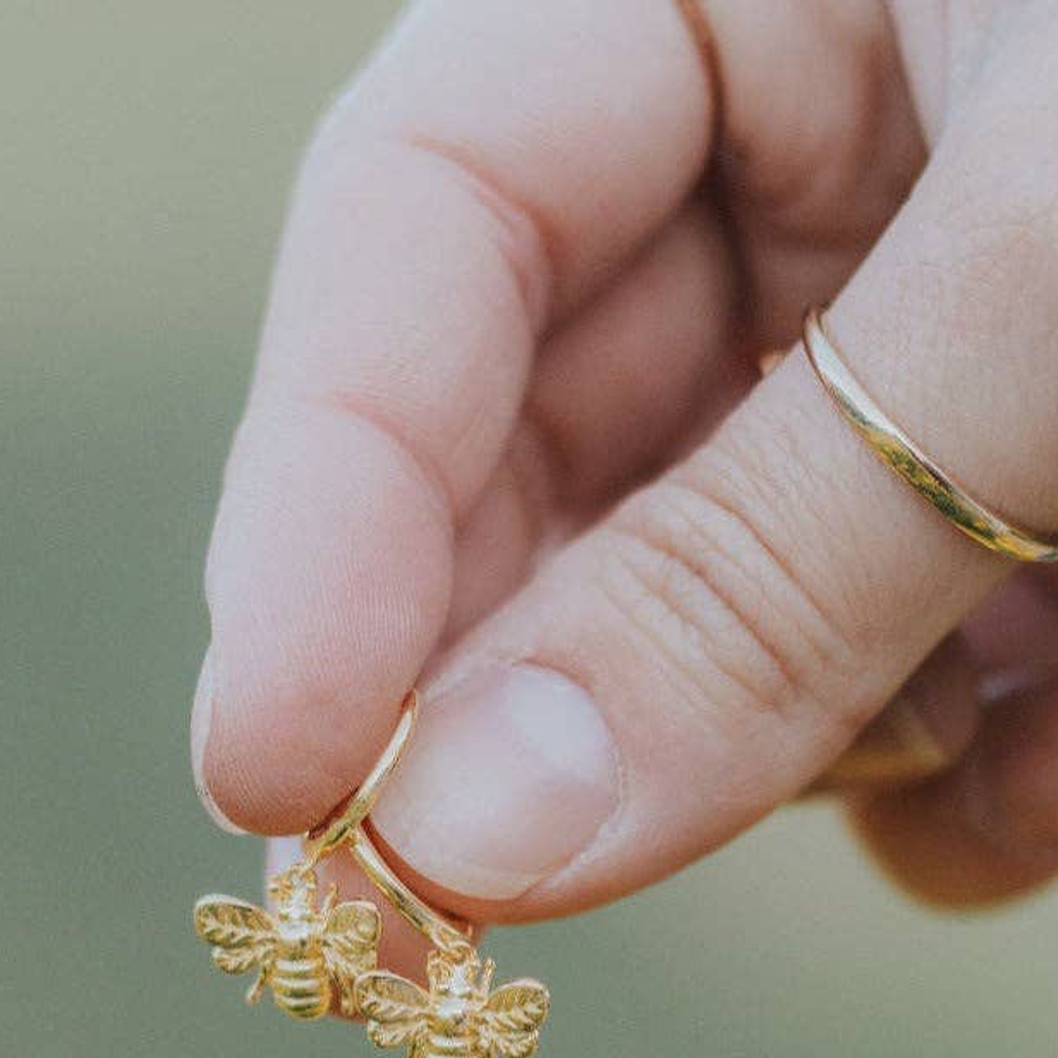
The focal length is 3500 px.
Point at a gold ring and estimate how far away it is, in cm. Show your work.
Position in the image: (918, 459)
Opposite edges: (801, 339), (1048, 562)
Span in pixels = √((1048 - 801)² + (562 - 339)²) = 333 px
Real span ≈ 2.0 cm
Distance = focal length · real span / span in pixels = 3500 · 2.0 / 333 = 21.0 cm
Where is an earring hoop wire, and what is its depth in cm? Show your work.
Position in the image: (361, 796)
Opposite edges: (308, 868), (416, 693)
Span in pixels = √((416 - 308)² + (868 - 693)²) = 206 px
Real span ≈ 1.3 cm
Distance = focal length · real span / span in pixels = 3500 · 1.3 / 206 = 22.1 cm
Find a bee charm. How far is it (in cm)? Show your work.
Position in the image: (454, 1021)
Opposite edges: (359, 1007), (540, 1027)
Span in pixels = √((540 - 359)² + (1027 - 1007)²) = 182 px
Real span ≈ 1.1 cm
Distance = focal length · real span / span in pixels = 3500 · 1.1 / 182 = 21.2 cm
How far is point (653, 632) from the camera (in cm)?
21.6
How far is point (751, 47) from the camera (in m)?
0.26
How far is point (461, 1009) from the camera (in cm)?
21.0
